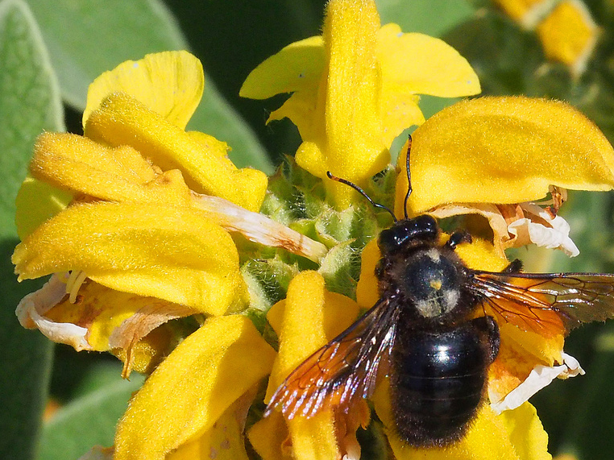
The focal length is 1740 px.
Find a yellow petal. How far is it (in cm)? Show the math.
Pixel: (140, 254)
Edge pixels: (28, 237), (239, 272)
Size in the image = √((239 - 28)² + (272 - 237)²) = 214 px
Real size ≈ 2.0 cm
Depth = focal length × real size / size in the image = 1740 × 2.0 / 214 = 16.3 cm
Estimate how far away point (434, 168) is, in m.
0.174
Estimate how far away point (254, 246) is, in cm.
17.3
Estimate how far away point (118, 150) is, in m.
0.168
